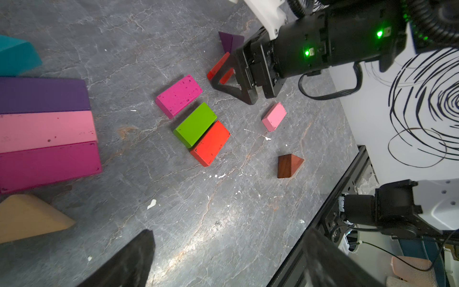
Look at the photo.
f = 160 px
Input: How should I move — left/right, up/down — so the gripper aims at the magenta brick at <174, 99> in mm?
Output: left: 68 mm / up: 44 mm
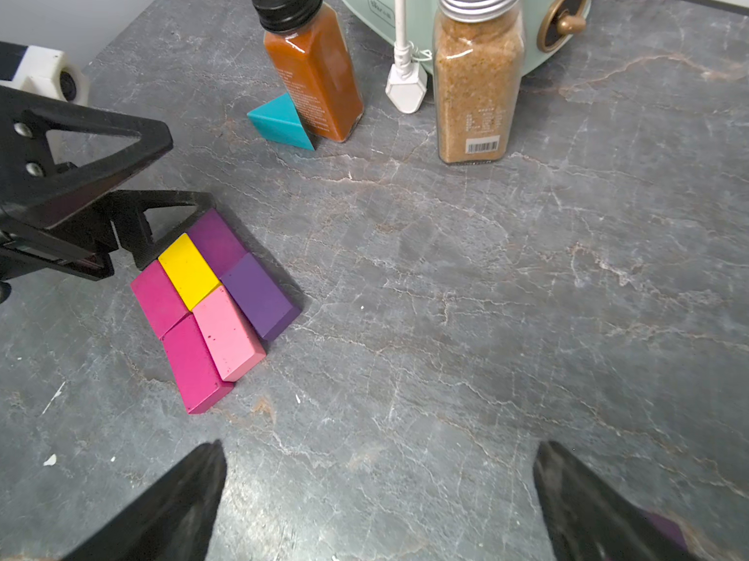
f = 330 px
Input: How should I move — left/right, up/down — so the gripper aims at the orange spice jar in mm?
Output: left: 49 mm / up: 115 mm
